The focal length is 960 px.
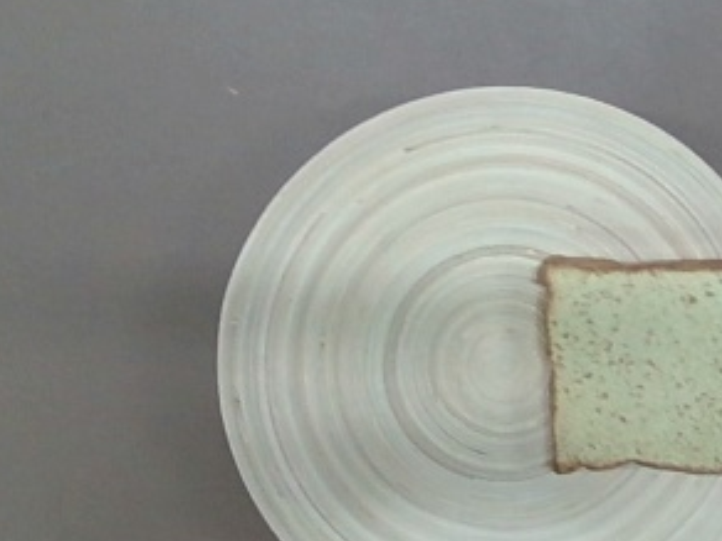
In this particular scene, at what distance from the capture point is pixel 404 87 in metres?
0.511

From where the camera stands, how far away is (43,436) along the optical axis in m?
0.564

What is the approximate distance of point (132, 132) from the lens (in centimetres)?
52.9

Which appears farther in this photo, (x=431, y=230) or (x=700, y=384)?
(x=431, y=230)

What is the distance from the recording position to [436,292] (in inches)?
20.39

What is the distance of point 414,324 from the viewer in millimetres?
523

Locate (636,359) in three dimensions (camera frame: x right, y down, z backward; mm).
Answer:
(141, 46, -479)

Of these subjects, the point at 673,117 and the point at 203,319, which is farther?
the point at 203,319

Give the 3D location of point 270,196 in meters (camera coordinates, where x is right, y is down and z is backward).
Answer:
(-0.048, -0.040, -0.529)

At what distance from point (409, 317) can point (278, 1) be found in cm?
18.0

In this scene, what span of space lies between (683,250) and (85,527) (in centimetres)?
37.4

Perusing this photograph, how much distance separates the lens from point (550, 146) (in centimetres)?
47.8

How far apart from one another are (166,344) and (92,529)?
12.2 centimetres

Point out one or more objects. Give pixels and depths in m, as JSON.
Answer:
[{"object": "plate", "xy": [399, 408], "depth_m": 0.529}]

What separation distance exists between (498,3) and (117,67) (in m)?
0.203

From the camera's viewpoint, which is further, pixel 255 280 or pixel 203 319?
pixel 203 319

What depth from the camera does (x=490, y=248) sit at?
1.665 feet

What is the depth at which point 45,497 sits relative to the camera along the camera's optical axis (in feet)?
1.869
